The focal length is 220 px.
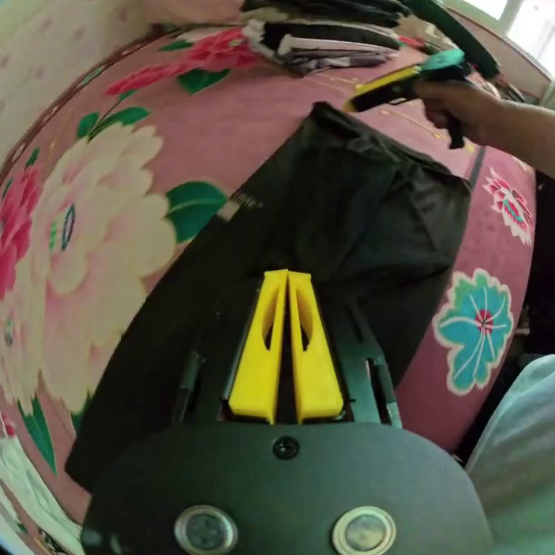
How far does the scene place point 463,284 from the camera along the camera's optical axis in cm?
26.7

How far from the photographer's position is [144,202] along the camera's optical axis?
0.344 meters

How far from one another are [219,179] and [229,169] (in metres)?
0.025

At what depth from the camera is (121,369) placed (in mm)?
254

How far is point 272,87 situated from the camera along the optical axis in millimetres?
420

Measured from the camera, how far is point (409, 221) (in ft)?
0.938

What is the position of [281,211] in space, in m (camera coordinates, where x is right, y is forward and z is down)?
(0.005, 0.302, -0.091)

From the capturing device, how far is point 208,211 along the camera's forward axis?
32.3cm

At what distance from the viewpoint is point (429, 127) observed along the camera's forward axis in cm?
35.8

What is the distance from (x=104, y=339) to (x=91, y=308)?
0.206 ft

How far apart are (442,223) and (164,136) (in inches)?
22.22

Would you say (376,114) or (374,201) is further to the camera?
(376,114)

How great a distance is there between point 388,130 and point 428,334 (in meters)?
0.387

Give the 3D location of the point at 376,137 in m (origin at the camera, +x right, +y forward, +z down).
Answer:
(0.178, 0.336, -0.257)

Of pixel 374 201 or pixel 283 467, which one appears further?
pixel 374 201

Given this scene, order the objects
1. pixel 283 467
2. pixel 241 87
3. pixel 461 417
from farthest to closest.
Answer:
pixel 241 87 → pixel 461 417 → pixel 283 467

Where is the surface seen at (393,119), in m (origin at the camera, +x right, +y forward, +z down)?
(0.245, 0.366, -0.340)

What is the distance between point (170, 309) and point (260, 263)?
0.134 m

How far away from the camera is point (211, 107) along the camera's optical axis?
0.411 meters

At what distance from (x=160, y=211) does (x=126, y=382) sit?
0.267 m

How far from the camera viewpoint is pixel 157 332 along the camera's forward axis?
0.266 metres

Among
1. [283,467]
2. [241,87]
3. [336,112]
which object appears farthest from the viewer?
[241,87]

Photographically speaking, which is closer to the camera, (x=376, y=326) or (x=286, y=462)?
(x=286, y=462)
